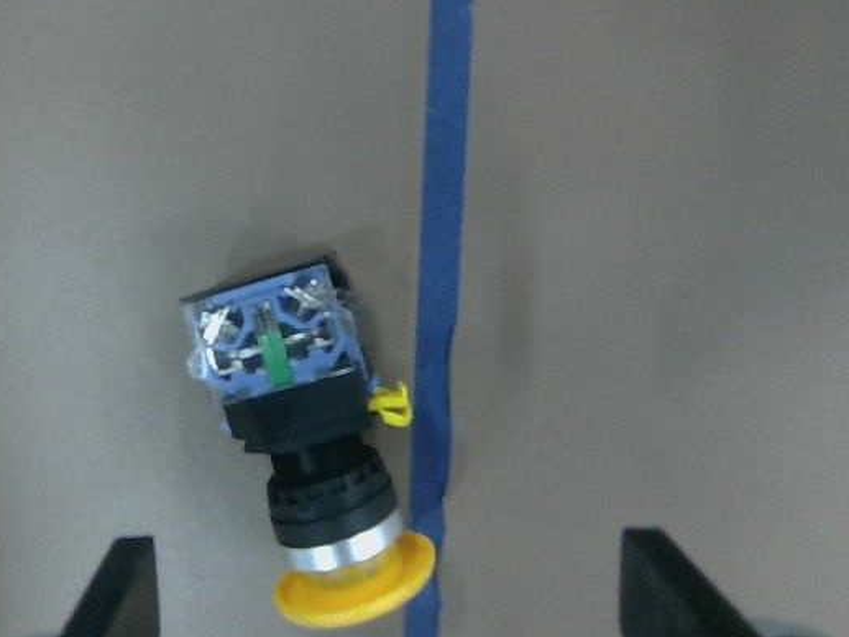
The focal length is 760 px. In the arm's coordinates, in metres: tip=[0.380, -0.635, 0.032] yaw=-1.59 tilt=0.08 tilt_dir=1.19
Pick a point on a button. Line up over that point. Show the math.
Button: pixel (289, 439)
Where the gripper would land: (383, 542)
Gap right in the picture ~ -0.019 m
Gap up in the picture ~ 0.024 m
Picture right, in the arm's axes = (cos(yaw), sin(yaw)) = (cos(-1.59), sin(-1.59)) = (-0.019, -1.000)
Picture up, in the arm's axes = (-sin(yaw), cos(yaw)) = (1.000, -0.019)
Move = gap right * picture right + gap up * picture up = -0.019 * (-0.019, -1.000) + 0.024 * (1.000, -0.019) = (0.024, 0.019) m
Target = tip + move = (0.380, -0.635) + (0.024, 0.019) = (0.404, -0.616) m
Distance to move = sqrt(0.024**2 + 0.019**2) = 0.031 m
Lined up before the move (within 0.02 m)? 0.031 >= 0.02, so no
